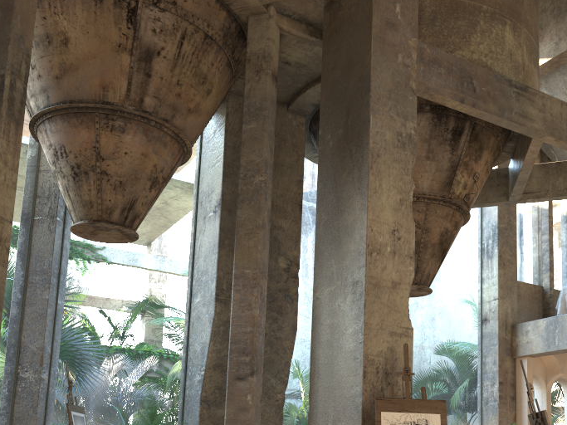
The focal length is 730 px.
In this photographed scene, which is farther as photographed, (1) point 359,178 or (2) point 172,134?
(2) point 172,134

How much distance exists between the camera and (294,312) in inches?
431

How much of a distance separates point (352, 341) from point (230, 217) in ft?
13.2

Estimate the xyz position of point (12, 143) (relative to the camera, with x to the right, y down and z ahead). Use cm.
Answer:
(-267, -65, 768)

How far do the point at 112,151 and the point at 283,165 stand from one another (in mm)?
3245

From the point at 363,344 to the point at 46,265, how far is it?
6.17m

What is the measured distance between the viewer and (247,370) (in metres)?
8.10

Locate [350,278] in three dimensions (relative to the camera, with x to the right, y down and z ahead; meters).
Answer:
(0.71, 0.69, 7.67)

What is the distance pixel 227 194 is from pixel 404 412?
17.0 ft

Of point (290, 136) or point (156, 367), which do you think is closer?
point (290, 136)

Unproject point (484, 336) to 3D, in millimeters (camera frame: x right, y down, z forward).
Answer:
(4344, 2641, 15369)

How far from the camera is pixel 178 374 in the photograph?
45.7 m

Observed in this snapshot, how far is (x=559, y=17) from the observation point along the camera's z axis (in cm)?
1567

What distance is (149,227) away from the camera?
53003 millimetres

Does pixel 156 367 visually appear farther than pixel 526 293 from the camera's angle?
Yes

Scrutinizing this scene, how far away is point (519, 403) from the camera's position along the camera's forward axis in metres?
14.7

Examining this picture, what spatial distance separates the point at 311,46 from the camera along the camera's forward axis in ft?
34.1

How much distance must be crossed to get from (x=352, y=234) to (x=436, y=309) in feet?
168

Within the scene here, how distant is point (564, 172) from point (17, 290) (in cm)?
3072

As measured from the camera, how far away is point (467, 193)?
446 inches

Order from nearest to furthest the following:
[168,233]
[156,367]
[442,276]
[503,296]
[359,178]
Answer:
[359,178], [503,296], [156,367], [168,233], [442,276]

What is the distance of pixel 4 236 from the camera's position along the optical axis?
739 cm

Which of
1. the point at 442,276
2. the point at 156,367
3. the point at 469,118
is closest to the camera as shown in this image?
the point at 469,118
